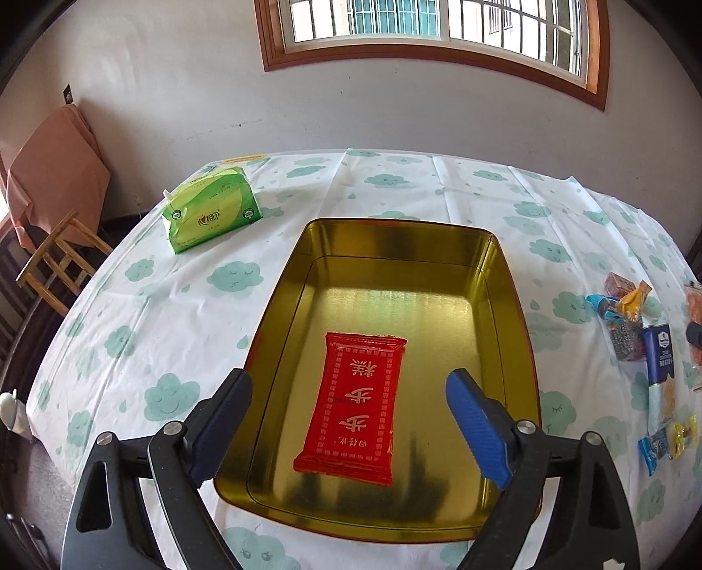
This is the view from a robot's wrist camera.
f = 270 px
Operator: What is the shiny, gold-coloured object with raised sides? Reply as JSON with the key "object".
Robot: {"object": "tray"}
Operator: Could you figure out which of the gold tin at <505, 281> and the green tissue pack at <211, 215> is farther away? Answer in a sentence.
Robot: Of the gold tin at <505, 281> and the green tissue pack at <211, 215>, the more distant from the viewpoint is the green tissue pack.
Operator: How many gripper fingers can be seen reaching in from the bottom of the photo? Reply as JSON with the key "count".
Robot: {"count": 2}
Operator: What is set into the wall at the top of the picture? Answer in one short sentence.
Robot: It is a window with a brown frame.
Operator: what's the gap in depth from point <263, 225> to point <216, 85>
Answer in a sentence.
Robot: The depth of point <216, 85> exceeds that of point <263, 225> by 55.5 centimetres.
